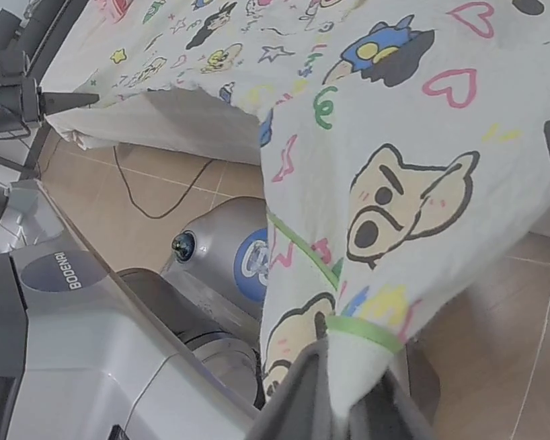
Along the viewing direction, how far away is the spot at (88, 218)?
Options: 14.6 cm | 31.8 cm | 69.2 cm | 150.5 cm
150.5 cm
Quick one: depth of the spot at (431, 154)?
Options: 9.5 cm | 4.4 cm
9.5 cm
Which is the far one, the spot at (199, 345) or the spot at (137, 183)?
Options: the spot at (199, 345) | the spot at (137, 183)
the spot at (137, 183)
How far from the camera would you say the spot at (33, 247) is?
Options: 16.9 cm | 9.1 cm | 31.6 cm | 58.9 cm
31.6 cm
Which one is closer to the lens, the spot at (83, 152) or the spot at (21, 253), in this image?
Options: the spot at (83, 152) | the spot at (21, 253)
the spot at (21, 253)
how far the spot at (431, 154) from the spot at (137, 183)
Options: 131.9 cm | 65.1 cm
131.9 cm
